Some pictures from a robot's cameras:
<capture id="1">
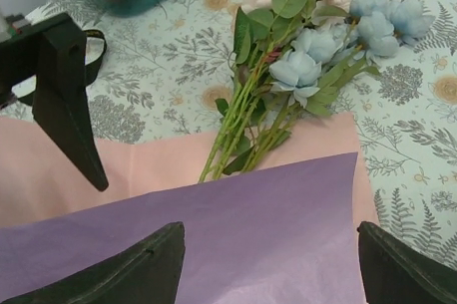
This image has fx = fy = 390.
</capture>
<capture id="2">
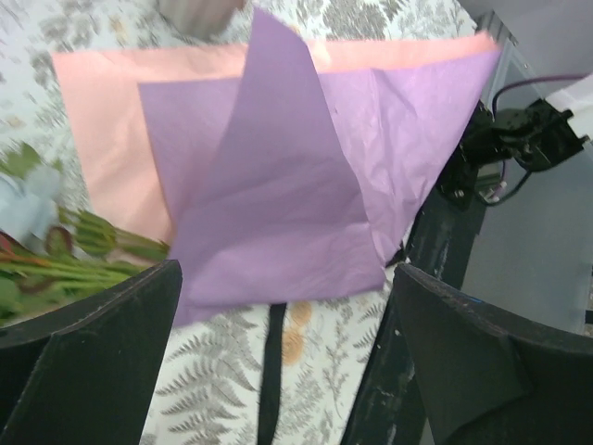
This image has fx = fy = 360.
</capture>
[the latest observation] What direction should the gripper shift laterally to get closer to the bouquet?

left

